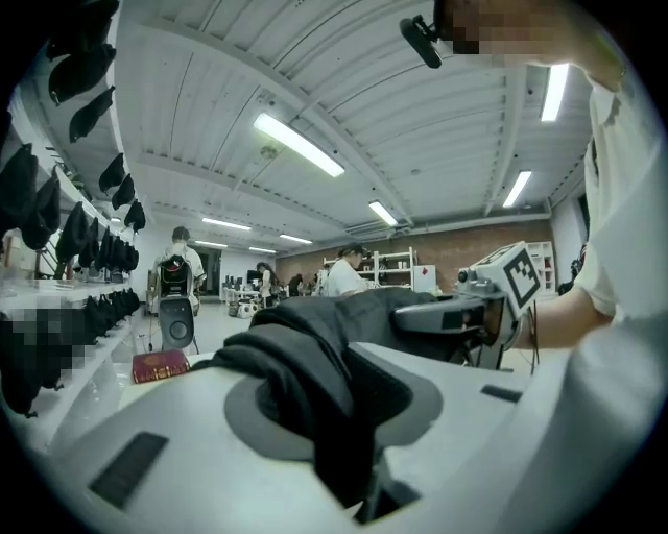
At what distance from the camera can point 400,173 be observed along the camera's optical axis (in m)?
2.262

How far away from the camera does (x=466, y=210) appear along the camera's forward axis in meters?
3.130

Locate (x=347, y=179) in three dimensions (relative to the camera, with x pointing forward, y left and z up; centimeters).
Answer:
(252.8, -24.9, 150.6)

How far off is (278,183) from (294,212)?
91.8 centimetres

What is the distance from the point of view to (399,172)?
2.239 meters

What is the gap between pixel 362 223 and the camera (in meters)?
4.377

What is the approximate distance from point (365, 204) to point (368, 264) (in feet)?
5.722

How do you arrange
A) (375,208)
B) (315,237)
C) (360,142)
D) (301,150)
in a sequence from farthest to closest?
(315,237) → (375,208) → (360,142) → (301,150)

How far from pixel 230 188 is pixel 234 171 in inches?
11.62

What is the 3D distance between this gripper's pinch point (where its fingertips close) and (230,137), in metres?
2.523

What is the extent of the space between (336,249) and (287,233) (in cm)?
162.2

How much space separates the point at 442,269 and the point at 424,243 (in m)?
0.845

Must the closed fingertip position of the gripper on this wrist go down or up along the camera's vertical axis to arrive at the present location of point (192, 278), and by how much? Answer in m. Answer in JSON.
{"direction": "down", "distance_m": 0.068}

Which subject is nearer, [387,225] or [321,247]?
[387,225]

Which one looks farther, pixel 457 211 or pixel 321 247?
pixel 321 247

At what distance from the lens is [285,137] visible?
1.256 m

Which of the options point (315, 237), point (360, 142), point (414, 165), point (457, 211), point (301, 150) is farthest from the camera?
point (315, 237)

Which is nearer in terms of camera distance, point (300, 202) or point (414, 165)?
point (414, 165)

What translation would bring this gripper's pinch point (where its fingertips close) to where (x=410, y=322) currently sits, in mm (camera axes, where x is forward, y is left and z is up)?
(43, -76, -8)

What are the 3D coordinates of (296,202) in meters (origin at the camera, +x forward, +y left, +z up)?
(3.334, 0.803, 1.424)

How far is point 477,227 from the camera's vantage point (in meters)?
3.112

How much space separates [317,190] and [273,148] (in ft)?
5.050

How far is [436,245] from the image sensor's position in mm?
3719

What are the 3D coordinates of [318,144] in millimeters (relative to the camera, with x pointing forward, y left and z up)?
(1736, 180, 1584)

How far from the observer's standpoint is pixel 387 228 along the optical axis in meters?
4.181

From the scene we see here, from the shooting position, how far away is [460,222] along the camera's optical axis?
3.206 metres

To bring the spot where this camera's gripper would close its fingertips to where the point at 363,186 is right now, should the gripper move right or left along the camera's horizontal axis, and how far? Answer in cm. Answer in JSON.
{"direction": "right", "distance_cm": 56.7}
